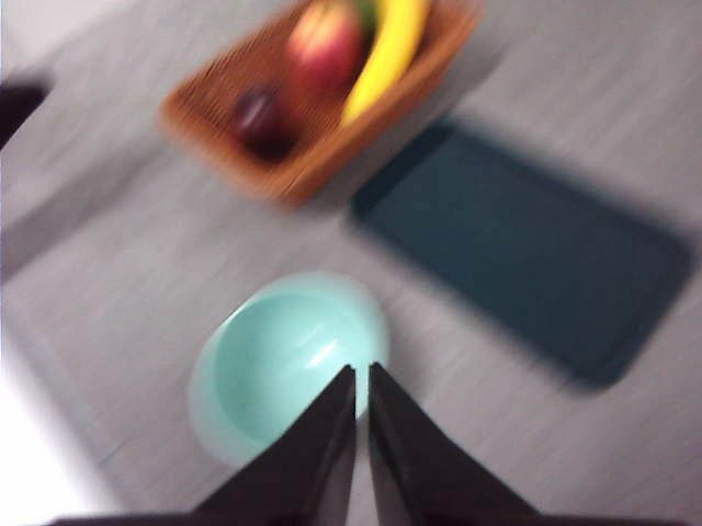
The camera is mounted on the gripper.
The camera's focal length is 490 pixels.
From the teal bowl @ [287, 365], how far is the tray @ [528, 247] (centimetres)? Around 22.1 centimetres, point to point.
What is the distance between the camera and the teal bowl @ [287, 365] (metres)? Looks like 0.378 metres.
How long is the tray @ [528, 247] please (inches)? Probably 10.7 inches.
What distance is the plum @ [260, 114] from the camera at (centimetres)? That's 46.2 centimetres.
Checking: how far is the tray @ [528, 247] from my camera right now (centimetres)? Its depth is about 41.7 centimetres.
